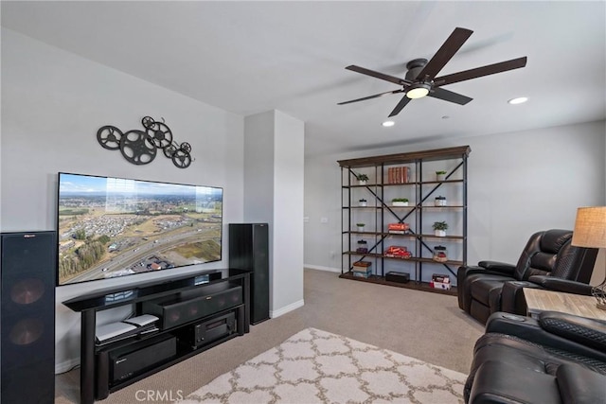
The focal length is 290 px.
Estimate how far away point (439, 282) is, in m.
4.656
